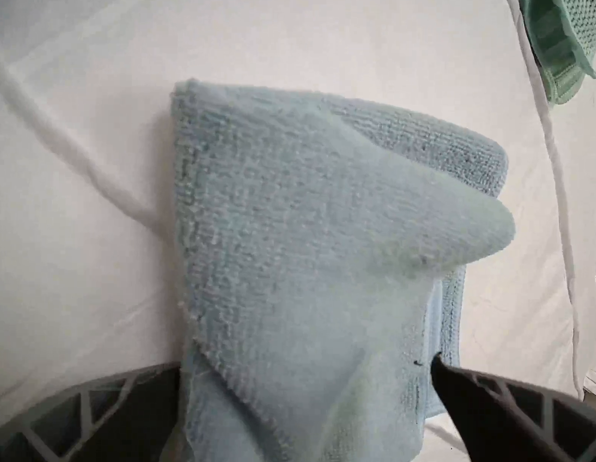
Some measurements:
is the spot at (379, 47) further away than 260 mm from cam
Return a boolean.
False
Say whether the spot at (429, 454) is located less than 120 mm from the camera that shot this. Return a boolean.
False
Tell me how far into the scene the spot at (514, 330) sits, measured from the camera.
Approximately 270 mm.
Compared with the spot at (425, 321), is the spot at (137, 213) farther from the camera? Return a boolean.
False
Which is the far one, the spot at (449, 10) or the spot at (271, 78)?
The spot at (449, 10).
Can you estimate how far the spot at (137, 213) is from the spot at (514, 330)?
Approximately 287 mm.
